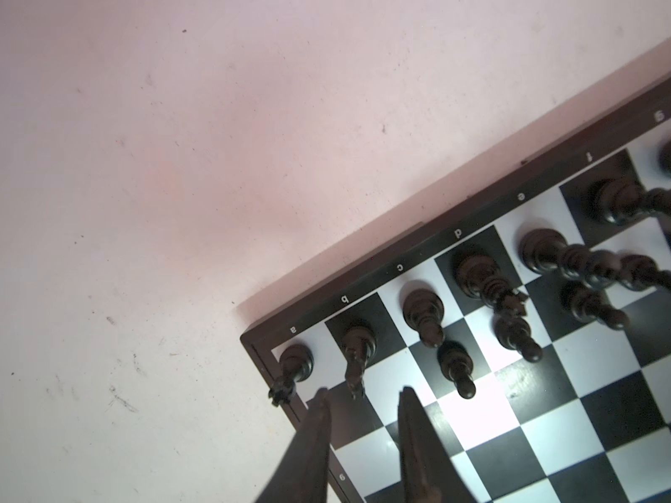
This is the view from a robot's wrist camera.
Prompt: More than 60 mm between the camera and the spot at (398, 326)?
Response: Yes.

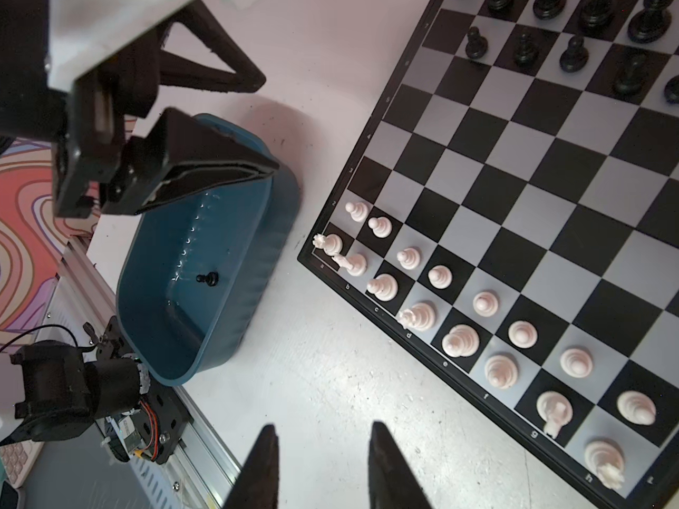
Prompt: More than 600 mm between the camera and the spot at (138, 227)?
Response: No.

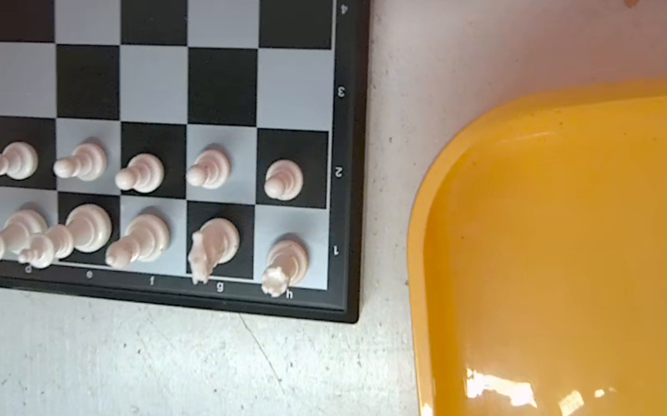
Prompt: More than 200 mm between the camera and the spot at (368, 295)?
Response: Yes.

